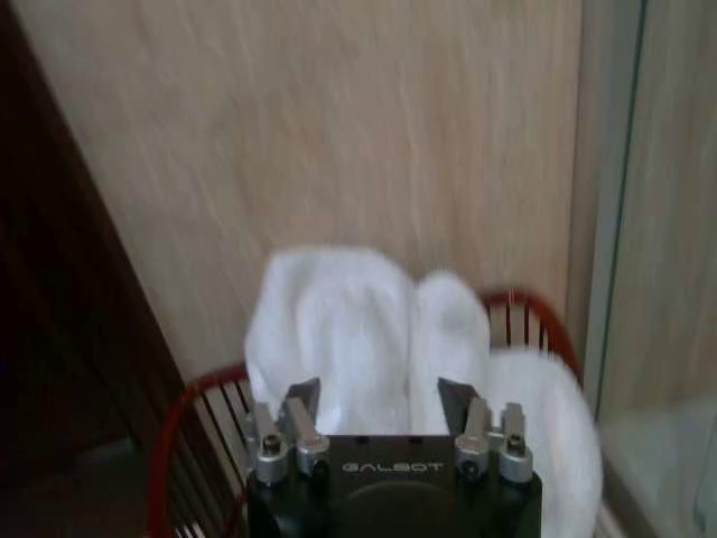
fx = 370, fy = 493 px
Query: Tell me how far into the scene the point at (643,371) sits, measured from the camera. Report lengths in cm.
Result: Somewhere near 45.5 centimetres.
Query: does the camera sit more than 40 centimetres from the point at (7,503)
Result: Yes
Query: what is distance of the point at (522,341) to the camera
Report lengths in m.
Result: It's about 0.441 metres away.
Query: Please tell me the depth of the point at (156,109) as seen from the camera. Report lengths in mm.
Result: Maybe 364 millimetres.
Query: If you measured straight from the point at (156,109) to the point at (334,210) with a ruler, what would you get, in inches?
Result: I'd say 7.8 inches.
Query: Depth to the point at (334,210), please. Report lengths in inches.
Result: Maybe 16.5 inches.
